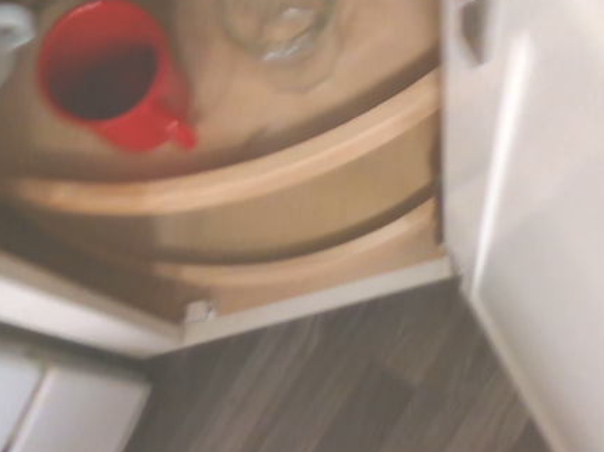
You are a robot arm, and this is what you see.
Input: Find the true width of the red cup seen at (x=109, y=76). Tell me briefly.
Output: Just about 8.5 centimetres.
